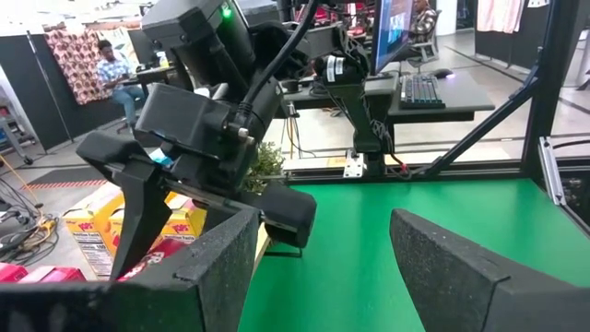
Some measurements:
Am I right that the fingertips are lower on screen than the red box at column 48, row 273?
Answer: No
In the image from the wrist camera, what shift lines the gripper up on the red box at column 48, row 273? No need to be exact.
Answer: Left by 20 cm, down by 10 cm
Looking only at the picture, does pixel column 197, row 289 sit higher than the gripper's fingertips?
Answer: No
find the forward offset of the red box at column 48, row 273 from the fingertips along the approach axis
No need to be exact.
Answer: Around 9 cm
